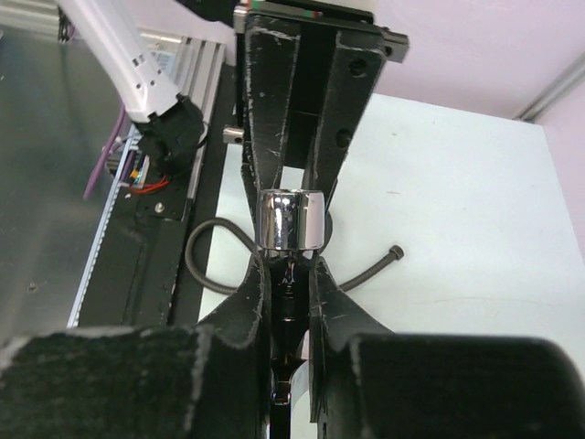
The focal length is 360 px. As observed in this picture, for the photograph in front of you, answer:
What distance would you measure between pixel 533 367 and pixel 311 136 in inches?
6.27

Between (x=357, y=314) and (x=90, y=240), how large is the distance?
1.778 ft

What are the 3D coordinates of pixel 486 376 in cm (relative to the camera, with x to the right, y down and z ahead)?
(1.7, 1.4, 3.2)

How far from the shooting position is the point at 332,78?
15.5cm

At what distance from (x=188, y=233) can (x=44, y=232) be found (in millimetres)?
204

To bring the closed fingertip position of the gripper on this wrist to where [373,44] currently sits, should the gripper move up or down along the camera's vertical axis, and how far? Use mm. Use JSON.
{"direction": "up", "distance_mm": 90}

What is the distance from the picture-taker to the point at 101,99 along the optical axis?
2.071 ft

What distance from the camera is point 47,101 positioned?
610 millimetres

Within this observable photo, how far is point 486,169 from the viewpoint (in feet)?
2.41

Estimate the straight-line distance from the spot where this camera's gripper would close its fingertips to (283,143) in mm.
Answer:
60

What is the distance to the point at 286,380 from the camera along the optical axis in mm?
111

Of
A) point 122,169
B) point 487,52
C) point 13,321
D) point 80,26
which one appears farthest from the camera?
point 487,52

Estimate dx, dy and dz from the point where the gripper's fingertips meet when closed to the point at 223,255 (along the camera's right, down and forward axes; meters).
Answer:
(-0.112, 0.035, 0.405)

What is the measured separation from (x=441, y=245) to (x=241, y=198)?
362 mm

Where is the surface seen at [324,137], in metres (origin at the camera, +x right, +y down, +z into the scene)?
(0.013, -0.040, 0.169)

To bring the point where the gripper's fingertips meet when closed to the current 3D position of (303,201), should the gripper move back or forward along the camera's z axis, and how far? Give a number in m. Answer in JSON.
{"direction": "back", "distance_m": 0.029}

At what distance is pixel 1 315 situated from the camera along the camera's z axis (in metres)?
0.46

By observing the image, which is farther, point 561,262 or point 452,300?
point 561,262

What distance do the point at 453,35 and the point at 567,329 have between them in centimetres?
57.9

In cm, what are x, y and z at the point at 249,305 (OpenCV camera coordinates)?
(-1.2, 2.2, 9.2)

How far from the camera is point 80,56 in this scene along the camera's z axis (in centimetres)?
66.3

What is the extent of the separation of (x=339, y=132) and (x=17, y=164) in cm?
59.7

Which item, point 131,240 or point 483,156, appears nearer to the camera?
point 131,240

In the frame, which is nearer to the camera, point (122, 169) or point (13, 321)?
point (13, 321)

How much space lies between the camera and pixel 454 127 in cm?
76.8

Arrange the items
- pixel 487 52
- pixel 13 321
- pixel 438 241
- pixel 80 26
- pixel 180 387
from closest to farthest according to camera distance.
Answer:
pixel 180 387 → pixel 80 26 → pixel 13 321 → pixel 438 241 → pixel 487 52

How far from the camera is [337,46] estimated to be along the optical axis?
0.15 meters
